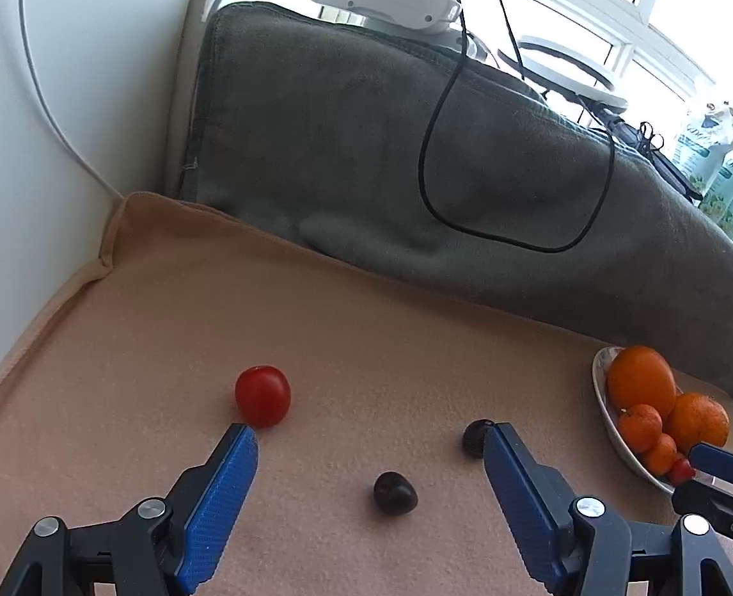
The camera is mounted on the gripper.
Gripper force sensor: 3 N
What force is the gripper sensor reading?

3 N

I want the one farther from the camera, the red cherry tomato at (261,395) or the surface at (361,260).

the surface at (361,260)

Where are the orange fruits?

The orange fruits are in a dish at the right side of the table.

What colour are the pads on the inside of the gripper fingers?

Blue

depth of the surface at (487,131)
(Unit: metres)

approximately 0.250 m

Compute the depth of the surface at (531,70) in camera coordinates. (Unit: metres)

approximately 0.467 m

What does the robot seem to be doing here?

Picking up small produce

